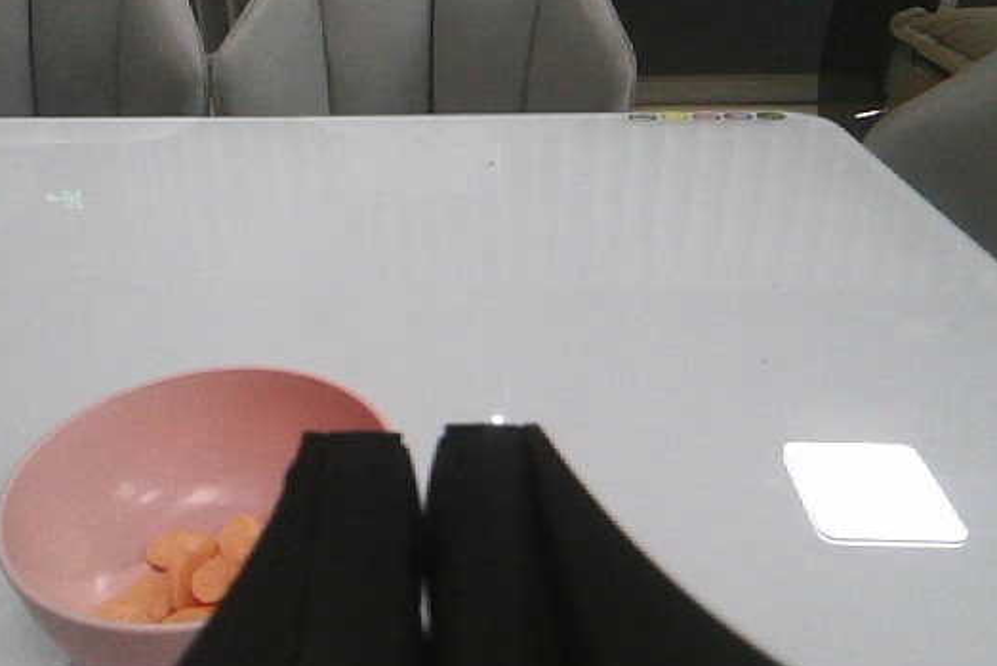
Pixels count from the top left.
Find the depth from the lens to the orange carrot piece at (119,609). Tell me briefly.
Depth: 33 centimetres.
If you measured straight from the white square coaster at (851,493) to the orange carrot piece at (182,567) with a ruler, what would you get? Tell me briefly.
About 27 centimetres, straight-line.
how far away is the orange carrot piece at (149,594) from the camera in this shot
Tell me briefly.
Somewhere near 34 centimetres.
